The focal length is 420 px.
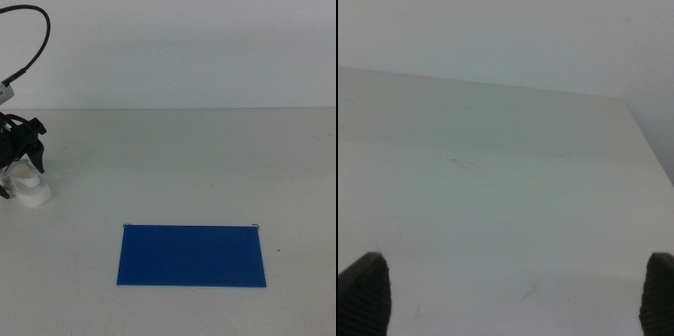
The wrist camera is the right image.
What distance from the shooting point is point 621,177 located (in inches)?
18.56

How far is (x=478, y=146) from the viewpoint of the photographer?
1.596 feet

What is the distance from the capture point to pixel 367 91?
57.8cm

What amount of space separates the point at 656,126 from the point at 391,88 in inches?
16.66

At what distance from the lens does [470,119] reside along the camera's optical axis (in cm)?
54.7

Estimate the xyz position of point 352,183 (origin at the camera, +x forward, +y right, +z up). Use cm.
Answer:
(39.7, -14.5, -1.5)

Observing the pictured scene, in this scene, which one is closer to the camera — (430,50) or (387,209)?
(387,209)

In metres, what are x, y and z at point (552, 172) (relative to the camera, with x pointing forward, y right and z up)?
(0.461, 0.050, -0.006)

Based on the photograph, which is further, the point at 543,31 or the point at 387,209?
the point at 543,31

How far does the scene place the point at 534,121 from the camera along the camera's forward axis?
1.851ft

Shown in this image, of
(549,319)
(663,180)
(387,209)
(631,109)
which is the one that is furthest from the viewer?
(631,109)

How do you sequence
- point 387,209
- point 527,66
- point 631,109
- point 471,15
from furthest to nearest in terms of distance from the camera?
1. point 631,109
2. point 527,66
3. point 471,15
4. point 387,209

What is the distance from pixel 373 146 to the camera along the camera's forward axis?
456 millimetres

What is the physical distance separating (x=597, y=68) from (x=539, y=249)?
0.38 metres

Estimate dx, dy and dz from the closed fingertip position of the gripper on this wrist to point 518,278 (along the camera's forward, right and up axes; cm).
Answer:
(20.6, 0.6, -5.3)

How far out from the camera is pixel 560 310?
0.30 meters

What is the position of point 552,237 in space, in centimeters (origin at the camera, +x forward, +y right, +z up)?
(37.0, 4.0, -6.1)

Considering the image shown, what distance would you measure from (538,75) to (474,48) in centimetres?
10.5

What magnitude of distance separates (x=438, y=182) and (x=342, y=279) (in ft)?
1.06

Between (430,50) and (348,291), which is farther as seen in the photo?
(430,50)

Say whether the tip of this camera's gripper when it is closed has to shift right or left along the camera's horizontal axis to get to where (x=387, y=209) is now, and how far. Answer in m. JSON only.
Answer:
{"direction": "left", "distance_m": 0.109}

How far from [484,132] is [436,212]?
16.8cm

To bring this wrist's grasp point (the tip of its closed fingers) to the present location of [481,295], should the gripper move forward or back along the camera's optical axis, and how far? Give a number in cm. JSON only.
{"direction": "forward", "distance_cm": 18.7}

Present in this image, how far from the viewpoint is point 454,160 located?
454mm

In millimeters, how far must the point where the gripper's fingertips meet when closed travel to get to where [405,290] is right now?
205

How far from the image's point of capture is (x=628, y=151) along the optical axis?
52.8 centimetres

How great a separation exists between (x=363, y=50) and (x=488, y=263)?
428 mm
